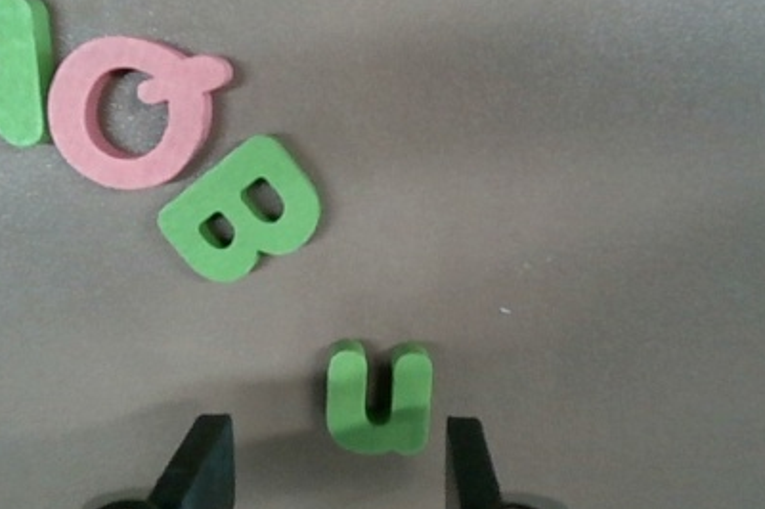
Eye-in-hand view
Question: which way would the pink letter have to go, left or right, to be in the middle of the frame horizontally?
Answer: right

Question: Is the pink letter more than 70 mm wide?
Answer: No.

